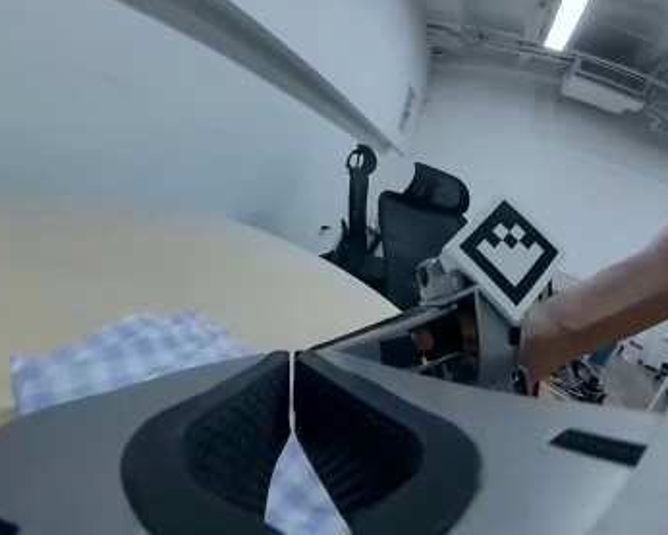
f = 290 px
Distance from the cloth at <124, 352> to pixel <91, 62>? Round it.

98 cm

Give the depth of the cloth at <124, 352> relative to the camera. Round it.

23 cm

Depth estimate for pixel <91, 62>, please. Round it.

59 cm

